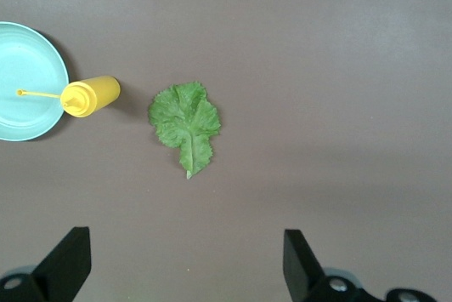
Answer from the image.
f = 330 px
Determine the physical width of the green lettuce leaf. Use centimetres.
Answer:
11
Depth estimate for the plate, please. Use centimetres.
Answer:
56
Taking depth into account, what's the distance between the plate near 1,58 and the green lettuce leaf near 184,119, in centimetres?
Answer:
33
